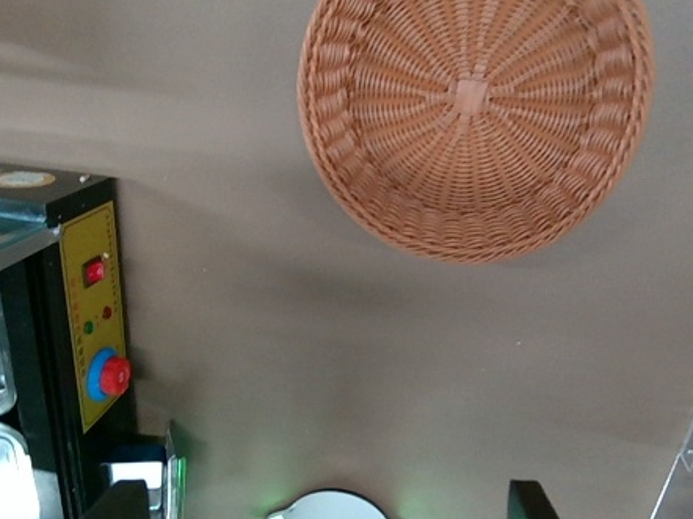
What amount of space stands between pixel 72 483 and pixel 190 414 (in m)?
0.149

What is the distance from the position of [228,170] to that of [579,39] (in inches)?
13.90

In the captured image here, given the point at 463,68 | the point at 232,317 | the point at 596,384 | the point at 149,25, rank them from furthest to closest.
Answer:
the point at 232,317
the point at 596,384
the point at 149,25
the point at 463,68

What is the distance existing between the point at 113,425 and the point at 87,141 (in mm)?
321

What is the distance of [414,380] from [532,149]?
0.282 meters

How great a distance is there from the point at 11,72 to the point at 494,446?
653 millimetres

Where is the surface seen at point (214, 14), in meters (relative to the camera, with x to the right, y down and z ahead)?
(-0.122, -0.227, 0.585)

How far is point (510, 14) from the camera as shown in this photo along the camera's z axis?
0.526 metres

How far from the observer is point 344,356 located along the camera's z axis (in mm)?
684

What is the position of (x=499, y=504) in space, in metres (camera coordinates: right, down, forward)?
(0.186, 0.298, 0.716)

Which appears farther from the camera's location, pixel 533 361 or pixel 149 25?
pixel 533 361

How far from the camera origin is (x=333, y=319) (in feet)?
2.199

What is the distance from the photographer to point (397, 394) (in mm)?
688

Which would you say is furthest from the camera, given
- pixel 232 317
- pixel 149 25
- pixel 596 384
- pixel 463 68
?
pixel 232 317

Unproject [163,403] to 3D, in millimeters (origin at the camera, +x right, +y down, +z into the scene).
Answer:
(-225, 178, 752)

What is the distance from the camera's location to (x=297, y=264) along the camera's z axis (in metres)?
0.655

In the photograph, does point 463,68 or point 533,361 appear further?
point 533,361

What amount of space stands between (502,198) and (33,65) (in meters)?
0.484

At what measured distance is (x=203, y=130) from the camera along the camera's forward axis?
0.625 m

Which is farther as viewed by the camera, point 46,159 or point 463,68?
point 46,159

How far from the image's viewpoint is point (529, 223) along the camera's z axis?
1.825 feet

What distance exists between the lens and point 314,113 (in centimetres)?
54.3

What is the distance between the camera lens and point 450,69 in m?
0.550
